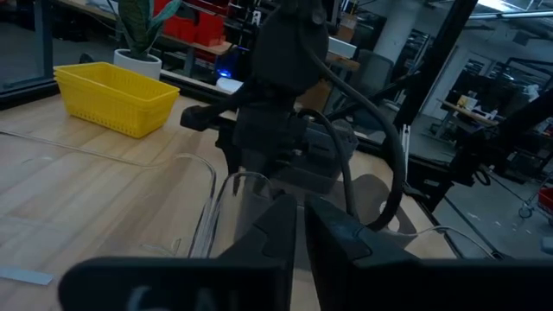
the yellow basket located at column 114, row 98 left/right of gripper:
Left
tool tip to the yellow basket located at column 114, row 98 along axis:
33 centimetres
